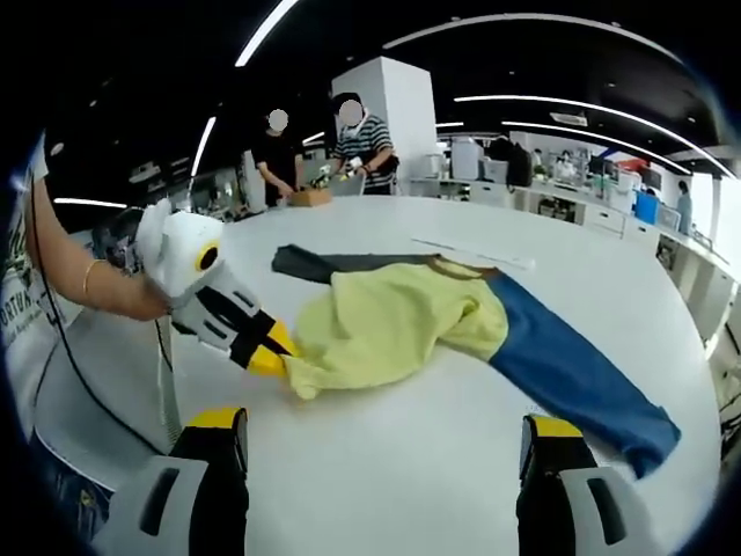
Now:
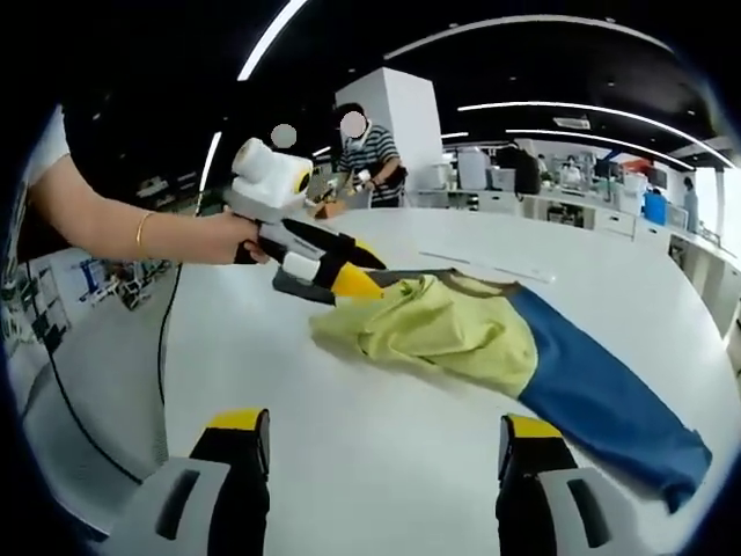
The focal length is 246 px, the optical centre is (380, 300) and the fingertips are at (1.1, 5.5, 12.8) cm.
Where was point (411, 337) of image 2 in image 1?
[398, 312]
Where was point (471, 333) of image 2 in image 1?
[450, 309]
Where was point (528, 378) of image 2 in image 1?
[498, 345]
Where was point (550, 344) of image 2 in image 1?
[521, 320]
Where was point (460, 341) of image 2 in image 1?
[439, 313]
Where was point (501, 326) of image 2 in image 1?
[477, 302]
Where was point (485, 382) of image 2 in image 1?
[460, 348]
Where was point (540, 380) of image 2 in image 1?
[509, 348]
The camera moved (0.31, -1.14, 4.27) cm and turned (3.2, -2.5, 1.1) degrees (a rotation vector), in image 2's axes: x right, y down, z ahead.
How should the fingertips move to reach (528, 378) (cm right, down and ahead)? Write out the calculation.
Same point in image 1: (498, 345)
Lens distortion: too large to triangulate
Depth by eye ~ 18.4 cm
Right of the camera ~ 13.3 cm
Down from the camera ~ 7.0 cm
Offset = (right, down, depth) - fingertips = (13.3, 7.0, 18.4) - (1.1, 5.5, 12.8) = (12.2, 1.5, 5.6) cm
Between the fingers? no
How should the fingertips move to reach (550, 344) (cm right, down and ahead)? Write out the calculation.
Same point in image 1: (521, 320)
Lens distortion: too large to triangulate
Depth by eye ~ 21.7 cm
Right of the camera ~ 18.4 cm
Down from the camera ~ 4.8 cm
Offset = (right, down, depth) - fingertips = (18.4, 4.8, 21.7) - (1.1, 5.5, 12.8) = (17.3, -0.7, 8.9) cm
Between the fingers? no
